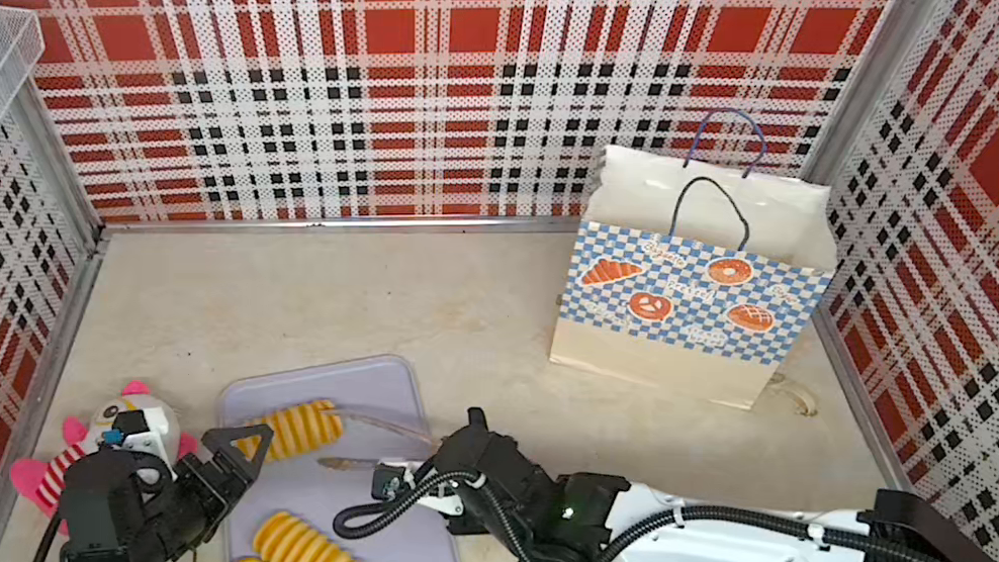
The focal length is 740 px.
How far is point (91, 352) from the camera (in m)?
1.09
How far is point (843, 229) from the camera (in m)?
1.14
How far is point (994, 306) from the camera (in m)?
0.85
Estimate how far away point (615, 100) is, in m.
1.11
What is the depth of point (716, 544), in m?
0.51
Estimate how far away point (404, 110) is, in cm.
112.6
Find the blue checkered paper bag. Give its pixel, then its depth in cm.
(694, 272), 86.5 cm
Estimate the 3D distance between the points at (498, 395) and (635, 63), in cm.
51.1
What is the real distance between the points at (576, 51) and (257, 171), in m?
0.53
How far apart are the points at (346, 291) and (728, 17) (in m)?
0.66
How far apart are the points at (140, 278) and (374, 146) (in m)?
0.43
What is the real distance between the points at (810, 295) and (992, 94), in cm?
31.4
